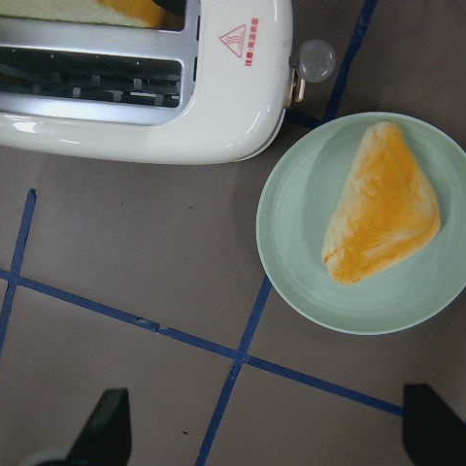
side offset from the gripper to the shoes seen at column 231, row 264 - shoes not found
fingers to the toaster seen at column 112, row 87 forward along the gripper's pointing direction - 14.1 cm
